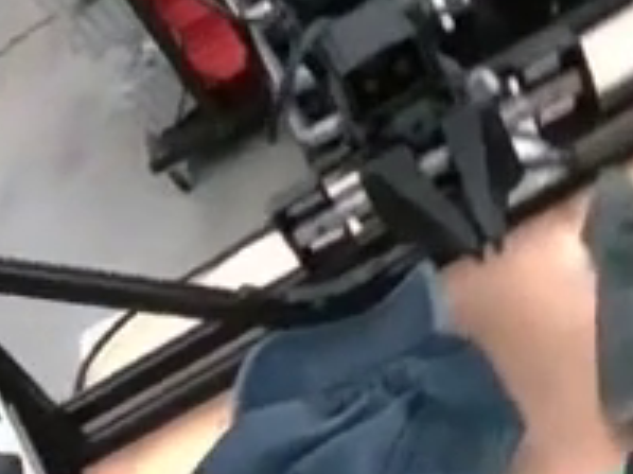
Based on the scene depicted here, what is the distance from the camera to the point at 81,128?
370.3cm

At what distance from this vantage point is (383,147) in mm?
554

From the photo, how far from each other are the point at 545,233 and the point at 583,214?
0.029 metres

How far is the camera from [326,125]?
22.64 inches

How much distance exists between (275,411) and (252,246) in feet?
0.950

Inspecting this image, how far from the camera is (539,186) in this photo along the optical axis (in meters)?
0.766

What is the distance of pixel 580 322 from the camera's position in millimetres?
669

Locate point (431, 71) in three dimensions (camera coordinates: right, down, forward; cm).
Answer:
(5.8, -8.6, 55.8)

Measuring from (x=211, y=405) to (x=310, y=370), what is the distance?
4.04 inches

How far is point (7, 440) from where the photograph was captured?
749 mm

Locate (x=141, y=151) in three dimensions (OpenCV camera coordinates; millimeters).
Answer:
(-568, -271, 3296)

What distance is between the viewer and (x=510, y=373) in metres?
0.665

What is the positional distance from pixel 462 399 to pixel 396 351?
99mm

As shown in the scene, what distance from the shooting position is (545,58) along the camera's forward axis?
576mm

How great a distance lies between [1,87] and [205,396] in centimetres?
403.9

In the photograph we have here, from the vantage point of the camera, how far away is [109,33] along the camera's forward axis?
2.894 m

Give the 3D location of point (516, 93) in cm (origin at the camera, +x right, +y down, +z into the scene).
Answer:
(10.6, -7.6, 57.7)
